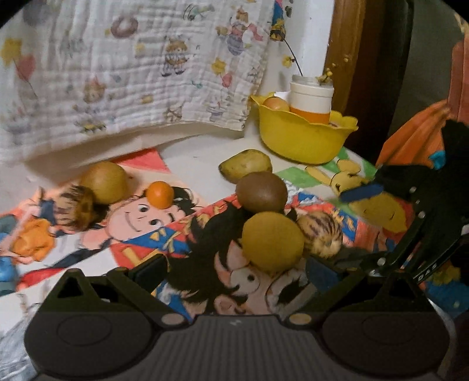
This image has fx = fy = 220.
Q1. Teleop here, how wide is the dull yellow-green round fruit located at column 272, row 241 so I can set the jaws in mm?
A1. 61

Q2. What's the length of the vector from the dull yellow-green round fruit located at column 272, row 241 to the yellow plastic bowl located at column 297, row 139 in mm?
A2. 231

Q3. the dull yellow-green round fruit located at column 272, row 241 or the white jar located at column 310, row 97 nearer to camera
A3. dull yellow-green round fruit

